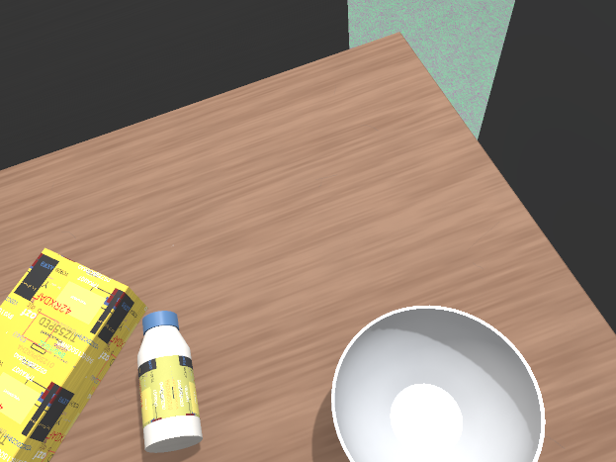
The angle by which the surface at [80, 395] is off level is 90°.
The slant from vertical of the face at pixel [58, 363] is 90°.
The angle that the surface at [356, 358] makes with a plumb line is 23°.
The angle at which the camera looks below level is 59°.
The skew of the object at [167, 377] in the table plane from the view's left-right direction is 76°.
